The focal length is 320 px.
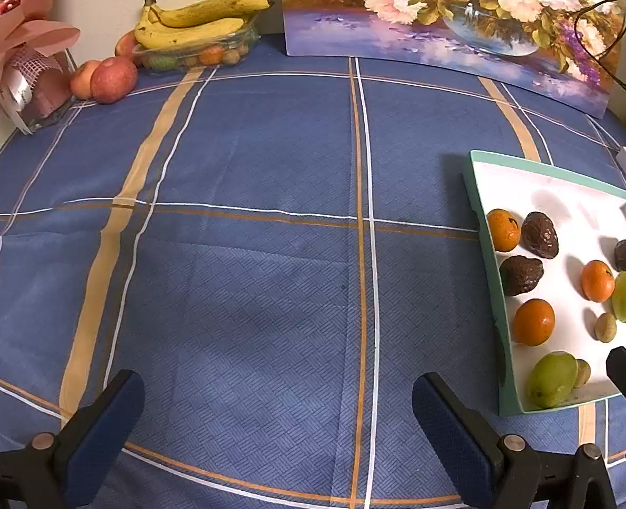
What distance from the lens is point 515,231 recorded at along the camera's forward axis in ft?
0.75

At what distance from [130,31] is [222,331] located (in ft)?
1.71

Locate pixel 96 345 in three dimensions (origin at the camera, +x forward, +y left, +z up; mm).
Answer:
(210, 173, -71)

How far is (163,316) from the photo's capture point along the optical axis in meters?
0.22

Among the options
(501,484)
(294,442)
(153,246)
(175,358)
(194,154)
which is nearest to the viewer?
(501,484)

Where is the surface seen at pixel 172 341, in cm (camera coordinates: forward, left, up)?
(21.4, 10.3, -6.4)

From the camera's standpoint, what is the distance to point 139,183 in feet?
0.95

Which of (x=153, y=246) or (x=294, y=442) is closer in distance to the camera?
(x=294, y=442)

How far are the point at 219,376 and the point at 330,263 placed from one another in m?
0.12

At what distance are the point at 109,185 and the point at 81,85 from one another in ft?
0.83

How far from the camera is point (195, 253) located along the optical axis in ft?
0.82

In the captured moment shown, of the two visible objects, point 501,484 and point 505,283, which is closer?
point 501,484

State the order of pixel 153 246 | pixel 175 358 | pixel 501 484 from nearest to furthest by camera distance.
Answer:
pixel 501 484
pixel 175 358
pixel 153 246

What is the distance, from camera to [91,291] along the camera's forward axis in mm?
232

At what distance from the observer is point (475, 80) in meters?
0.39

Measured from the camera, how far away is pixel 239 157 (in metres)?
0.30

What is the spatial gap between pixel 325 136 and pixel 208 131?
126 millimetres

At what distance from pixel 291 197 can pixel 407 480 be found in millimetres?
239

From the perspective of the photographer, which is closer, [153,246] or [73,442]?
[73,442]

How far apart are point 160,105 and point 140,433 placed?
38.3 centimetres

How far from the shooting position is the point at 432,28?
356 mm

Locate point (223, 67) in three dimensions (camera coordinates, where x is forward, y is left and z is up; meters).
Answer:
(0.400, 0.122, 0.276)

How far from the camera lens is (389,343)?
0.22m
